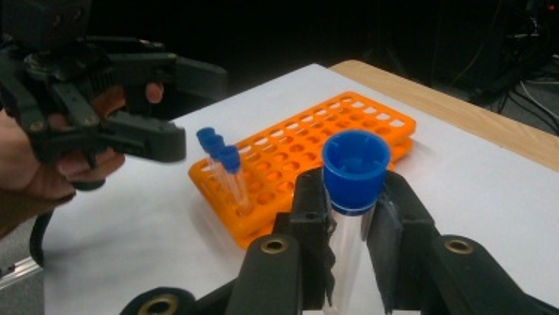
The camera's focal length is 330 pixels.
[request] If a laser pointer's dot moved from the test tube at (228, 153) to the blue cap at (357, 153) on a screen displaying this picture, would it travel left or right? Format: JSON
[reply] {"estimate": "right"}
[request] If you average the pixel positions of the blue cap at (357, 153) and the test tube at (228, 153), is the result to the left or right of the test tube at (228, 153)? Format: JSON
[reply] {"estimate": "right"}
